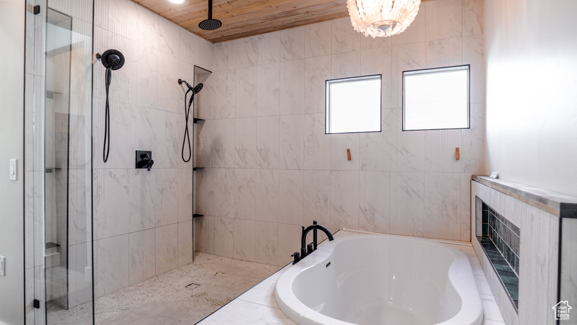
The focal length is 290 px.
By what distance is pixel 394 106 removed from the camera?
8.53 ft

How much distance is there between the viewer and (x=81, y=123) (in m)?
1.45

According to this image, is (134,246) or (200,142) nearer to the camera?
(134,246)

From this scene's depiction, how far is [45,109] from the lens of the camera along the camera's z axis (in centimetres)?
159

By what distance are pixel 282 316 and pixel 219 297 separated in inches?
52.9

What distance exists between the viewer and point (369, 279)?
2.27 metres

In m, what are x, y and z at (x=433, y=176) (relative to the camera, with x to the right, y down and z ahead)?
(1.24, 0.12, 2.47)

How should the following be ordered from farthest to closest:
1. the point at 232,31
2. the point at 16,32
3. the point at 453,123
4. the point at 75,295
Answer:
1. the point at 232,31
2. the point at 453,123
3. the point at 16,32
4. the point at 75,295

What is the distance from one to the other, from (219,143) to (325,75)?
1.43 meters

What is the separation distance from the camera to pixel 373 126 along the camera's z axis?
274 cm

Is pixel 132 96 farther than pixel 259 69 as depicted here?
No

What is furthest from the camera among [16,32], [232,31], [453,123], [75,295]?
[232,31]

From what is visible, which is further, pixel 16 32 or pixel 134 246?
pixel 134 246

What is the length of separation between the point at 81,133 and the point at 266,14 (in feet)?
6.62

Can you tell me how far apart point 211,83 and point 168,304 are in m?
2.37

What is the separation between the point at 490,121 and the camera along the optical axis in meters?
2.05

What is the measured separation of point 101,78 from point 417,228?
9.59 feet

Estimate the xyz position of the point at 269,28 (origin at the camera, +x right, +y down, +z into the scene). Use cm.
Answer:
(-21, -142, 307)

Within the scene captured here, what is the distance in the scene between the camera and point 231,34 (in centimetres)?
323

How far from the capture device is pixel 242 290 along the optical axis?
8.44ft

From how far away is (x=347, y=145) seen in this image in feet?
9.08

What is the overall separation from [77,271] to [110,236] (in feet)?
3.46

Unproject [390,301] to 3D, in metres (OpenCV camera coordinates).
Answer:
(0.76, 1.03, 2.16)
